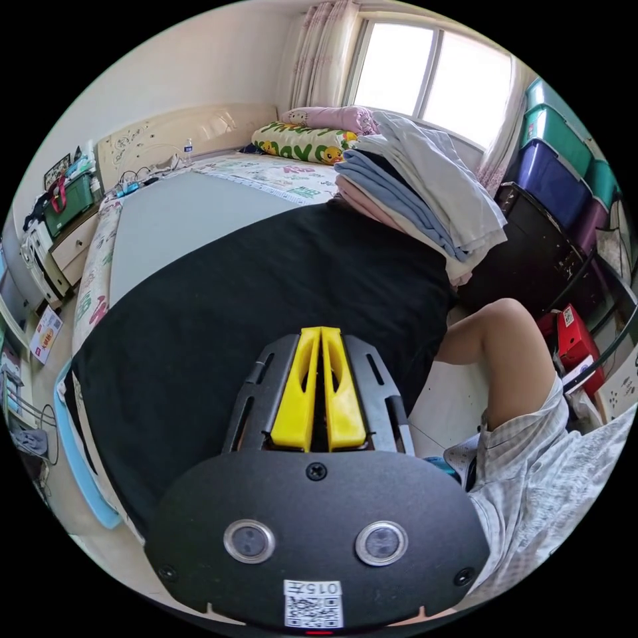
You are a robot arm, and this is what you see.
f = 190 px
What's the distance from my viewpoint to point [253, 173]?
639 mm.
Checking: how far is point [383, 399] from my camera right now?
73 mm.
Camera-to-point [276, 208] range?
387 mm.
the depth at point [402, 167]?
297 mm.
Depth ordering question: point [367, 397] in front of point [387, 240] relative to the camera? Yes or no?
Yes.
